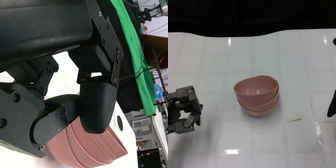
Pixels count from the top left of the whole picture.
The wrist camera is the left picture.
How far would I have to move to get from the spot at column 132, row 20 to the bowls @ column 88, row 147 in a straight line, in centimeters? No need to be exact. Write numbers in words.
Answer:
Ninety-six centimetres
Give me the range from the camera to the bowls @ column 88, row 147. Answer in centimeters. No need to be exact. Write numbers in words.
Answer:
Twenty-five centimetres
i need the depth for the spot at column 103, row 153
Answer in centimeters. No need to be exact. Write numbers in words.
Answer:
Twenty-five centimetres
What depth would a depth sensor at the camera report for the spot at column 145, row 139, in centimeters? No need to be exact. Write numbers in words.
Answer:
One hundred forty-two centimetres
